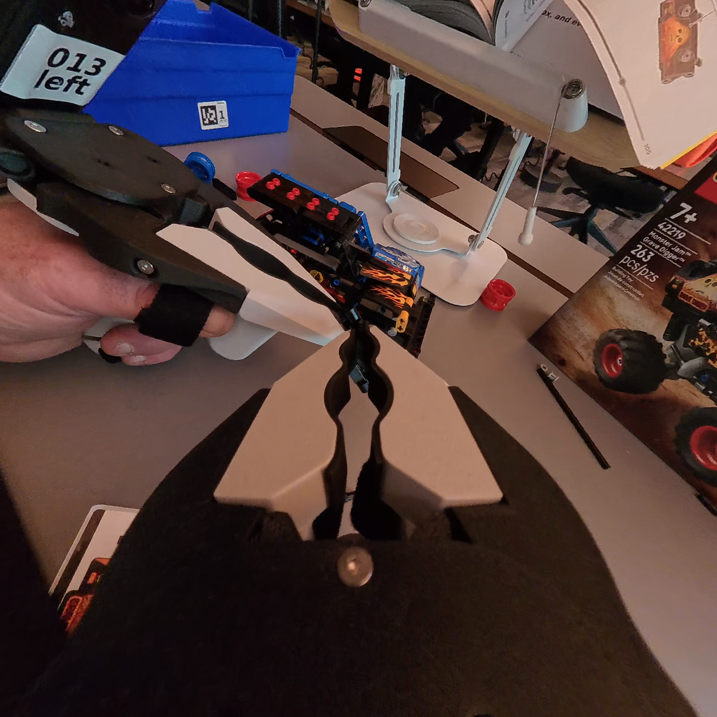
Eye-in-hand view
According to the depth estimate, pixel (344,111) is 625 mm from the camera.
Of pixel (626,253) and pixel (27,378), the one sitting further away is pixel (626,253).
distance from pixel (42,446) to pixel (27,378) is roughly 52 mm
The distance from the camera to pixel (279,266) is 166 mm.
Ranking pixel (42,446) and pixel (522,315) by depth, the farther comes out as pixel (522,315).
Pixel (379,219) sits 391 mm from the camera.
